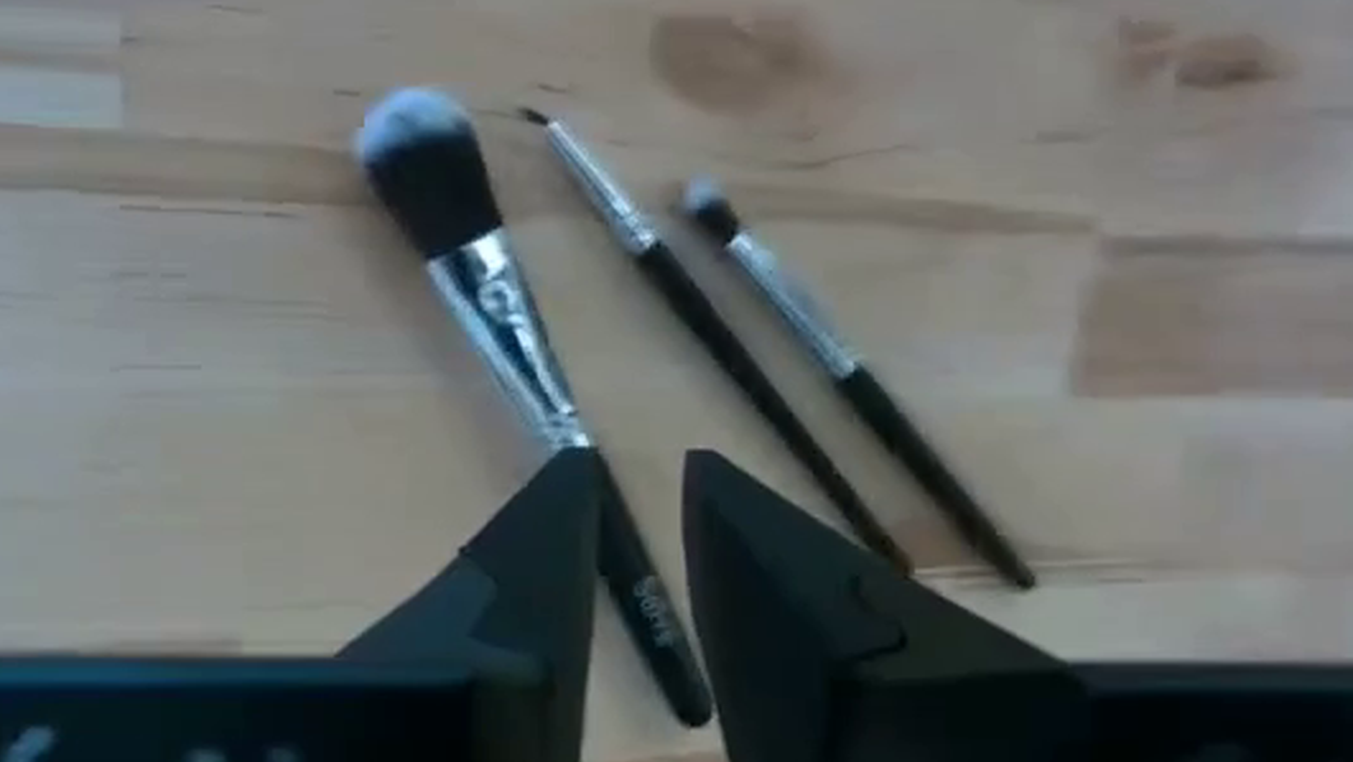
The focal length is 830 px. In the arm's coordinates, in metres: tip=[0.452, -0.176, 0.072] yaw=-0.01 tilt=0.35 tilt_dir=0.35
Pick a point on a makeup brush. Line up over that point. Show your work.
Makeup brush: at (707, 205)
Spot straight below the gripper: (538, 390)
Offset right in the picture ≈ 0.036 m
Offset up in the picture ≈ 0.034 m
Picture right, in the arm's axes = (cos(yaw), sin(yaw)) = (cos(-0.01), sin(-0.01)) = (1.000, -0.010)
Picture up, in the arm's axes = (-sin(yaw), cos(yaw)) = (0.010, 1.000)
Move = offset right × picture right + offset up × picture up = 0.036 × (1.000, -0.010) + 0.034 × (0.010, 1.000) = (0.036, 0.034) m
New position = tip + move = (0.452, -0.176) + (0.036, 0.034) = (0.488, -0.142) m
Length of the move = √(0.036² + 0.034²) = 0.050 m
Lined up before moving (within 0.02 m)? 0.050 ≥ 0.02, so no
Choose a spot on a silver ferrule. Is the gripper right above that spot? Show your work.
Silver ferrule: at (798, 307)
Spot straight below the gripper: (538, 390)
Offset right in the picture ≈ 0.057 m
Offset up in the picture ≈ 0.013 m
Picture right, in the arm's axes = (cos(yaw), sin(yaw)) = (cos(-0.01), sin(-0.01)) = (1.000, -0.010)
Picture up, in the arm's axes = (-sin(yaw), cos(yaw)) = (0.010, 1.000)
Move = offset right × picture right + offset up × picture up = 0.057 × (1.000, -0.010) + 0.013 × (0.010, 1.000) = (0.057, 0.012) m
New position = tip + move = (0.452, -0.176) + (0.057, 0.012) = (0.509, -0.164) m
Length of the move = √(0.057² + 0.012²) = 0.058 m
Lined up (within 0.02 m)? 0.058 ≥ 0.02, so no
